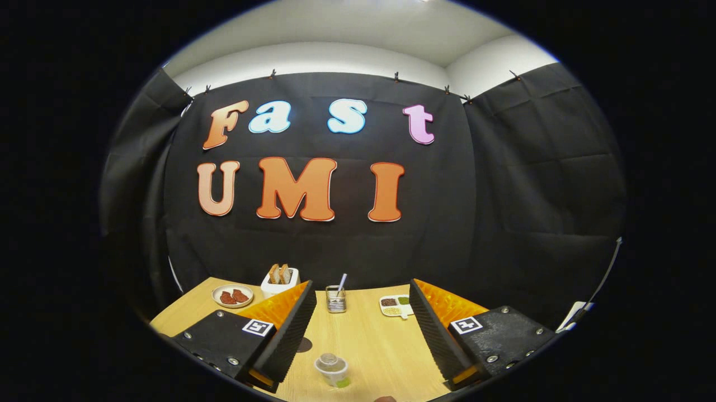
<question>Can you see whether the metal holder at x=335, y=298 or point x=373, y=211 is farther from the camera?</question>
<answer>point x=373, y=211</answer>
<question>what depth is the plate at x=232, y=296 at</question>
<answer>54 centimetres</answer>
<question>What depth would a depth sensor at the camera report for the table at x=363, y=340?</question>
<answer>41 centimetres</answer>
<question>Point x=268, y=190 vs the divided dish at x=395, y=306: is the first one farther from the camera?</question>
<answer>yes</answer>
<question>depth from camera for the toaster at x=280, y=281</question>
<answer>54 centimetres</answer>
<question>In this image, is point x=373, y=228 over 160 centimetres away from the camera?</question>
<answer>no</answer>
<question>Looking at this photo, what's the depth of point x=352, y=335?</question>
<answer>44 centimetres</answer>
